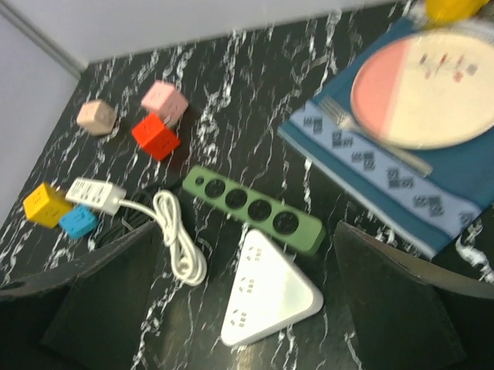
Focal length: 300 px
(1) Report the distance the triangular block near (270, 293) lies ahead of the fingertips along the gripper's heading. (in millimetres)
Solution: 58mm
